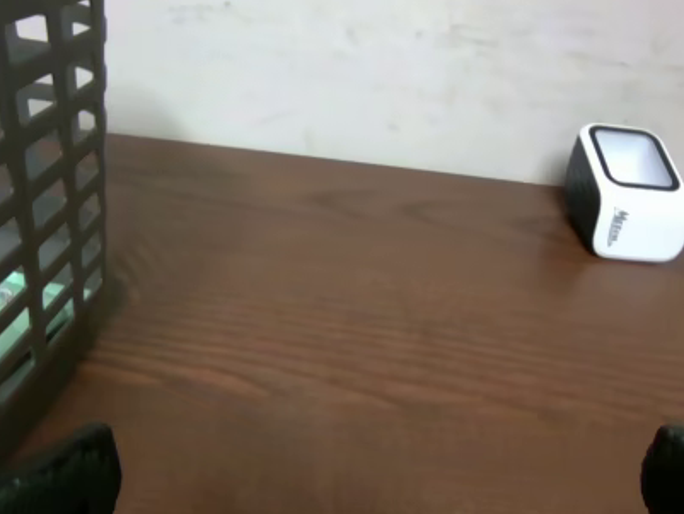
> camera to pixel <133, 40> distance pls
about 57.0cm
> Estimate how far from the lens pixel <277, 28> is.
about 55.4cm
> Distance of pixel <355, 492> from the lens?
about 27.9cm
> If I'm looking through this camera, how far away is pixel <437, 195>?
about 57.0cm
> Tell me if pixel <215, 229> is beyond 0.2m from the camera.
yes
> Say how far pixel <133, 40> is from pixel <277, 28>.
about 14.6cm
